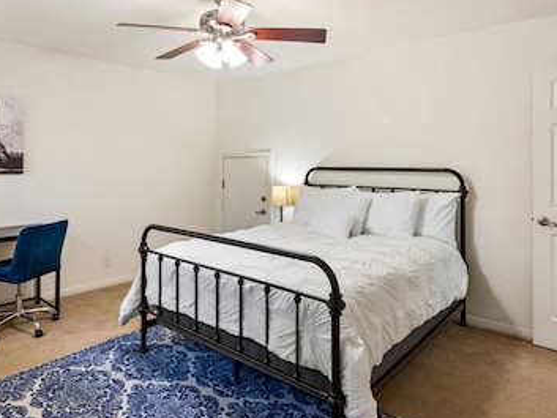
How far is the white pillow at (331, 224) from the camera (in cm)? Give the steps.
Edge pixels: (308, 224), (353, 224)
True size ≈ 38.9 cm
Size in the image = 353 − 308 = 45 px
Focal length ≈ 420 px
Distance = focal length × true size / size in the image = 420 × 38.9 / 45 = 363.1 cm
